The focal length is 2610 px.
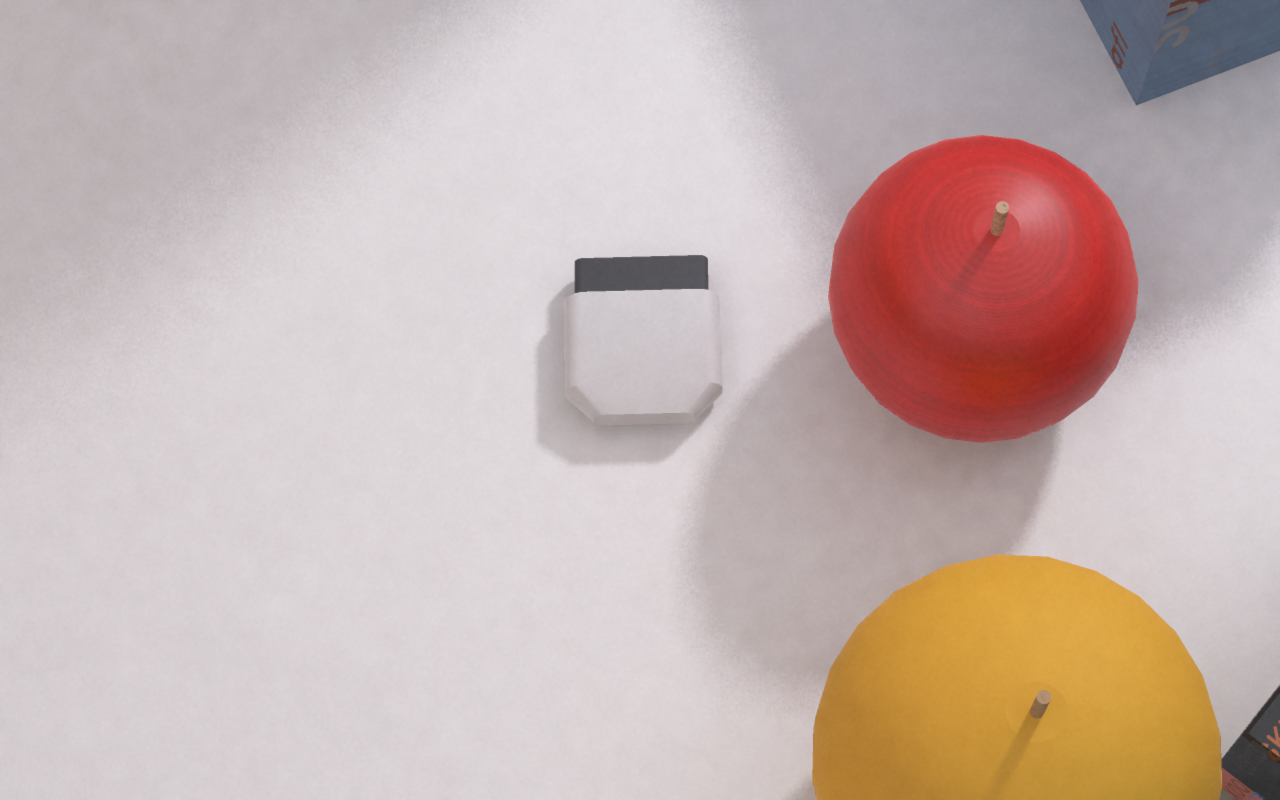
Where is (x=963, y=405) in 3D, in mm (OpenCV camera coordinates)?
(63, 1, 507)

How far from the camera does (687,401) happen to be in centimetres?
54.0

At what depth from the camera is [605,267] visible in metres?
0.55

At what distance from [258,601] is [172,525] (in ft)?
0.08

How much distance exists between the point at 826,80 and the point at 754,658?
0.435 ft

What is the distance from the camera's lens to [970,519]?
1.767ft

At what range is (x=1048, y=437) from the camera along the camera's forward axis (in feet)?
1.79

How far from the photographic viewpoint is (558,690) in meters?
0.53

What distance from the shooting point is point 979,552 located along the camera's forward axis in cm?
53.6

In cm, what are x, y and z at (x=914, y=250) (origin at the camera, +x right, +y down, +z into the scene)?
(5.3, -2.9, 50.2)

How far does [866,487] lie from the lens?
0.54m

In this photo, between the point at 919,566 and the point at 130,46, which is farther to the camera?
the point at 130,46

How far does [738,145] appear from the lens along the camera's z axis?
0.57 meters

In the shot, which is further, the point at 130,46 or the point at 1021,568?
the point at 130,46

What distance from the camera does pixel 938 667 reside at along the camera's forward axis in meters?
0.46

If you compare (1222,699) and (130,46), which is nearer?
(1222,699)

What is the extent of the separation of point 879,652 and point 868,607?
2.48 inches

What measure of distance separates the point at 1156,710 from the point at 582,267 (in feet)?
0.53

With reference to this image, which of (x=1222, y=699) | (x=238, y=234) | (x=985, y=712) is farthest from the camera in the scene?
(x=238, y=234)

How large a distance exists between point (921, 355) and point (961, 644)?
0.219 ft

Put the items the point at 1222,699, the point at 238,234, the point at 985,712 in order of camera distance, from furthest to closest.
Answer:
the point at 238,234 → the point at 1222,699 → the point at 985,712

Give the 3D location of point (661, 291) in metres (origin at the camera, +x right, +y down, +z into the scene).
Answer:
(0.005, -0.023, 0.548)

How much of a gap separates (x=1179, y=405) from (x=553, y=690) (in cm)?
14.4
